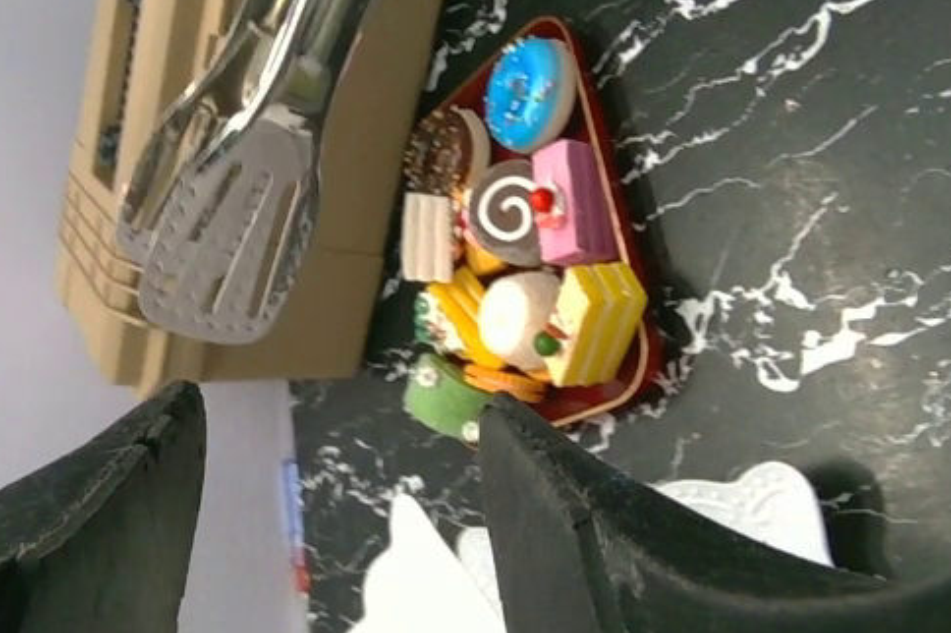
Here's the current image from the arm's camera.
Q1. Which of the blue donut located at (525, 103) or the yellow pastry located at (596, 319) would a wiper moving downward from the image's top border reach sooner?
A1. the blue donut

Q2. Treating the image as a 2D array with row 0 at the bottom, is the yellow pastry located at (596, 319) in a lower-numbered row than the blue donut located at (525, 103)?
A2. yes

